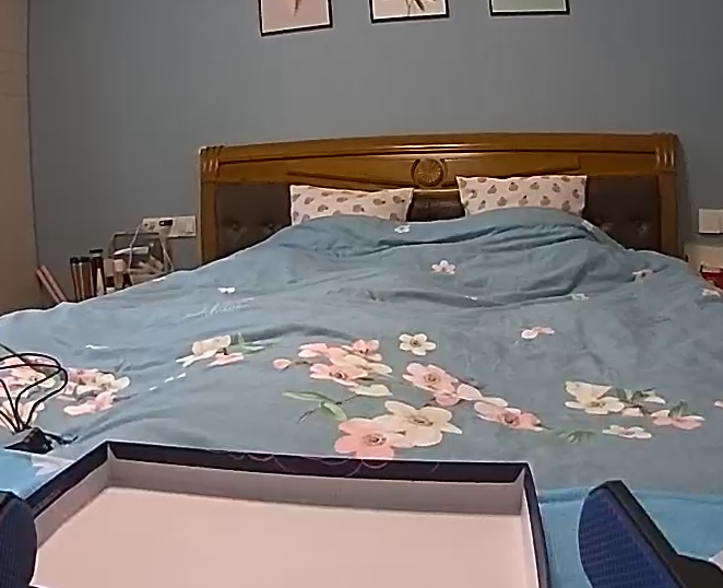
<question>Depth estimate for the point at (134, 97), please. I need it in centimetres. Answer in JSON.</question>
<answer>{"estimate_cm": 269.9}</answer>
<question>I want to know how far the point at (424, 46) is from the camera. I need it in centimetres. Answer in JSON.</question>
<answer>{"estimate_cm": 239.3}</answer>
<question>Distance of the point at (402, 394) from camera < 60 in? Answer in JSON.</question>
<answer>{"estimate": true}</answer>
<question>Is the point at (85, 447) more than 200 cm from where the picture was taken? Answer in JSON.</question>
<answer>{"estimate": false}</answer>
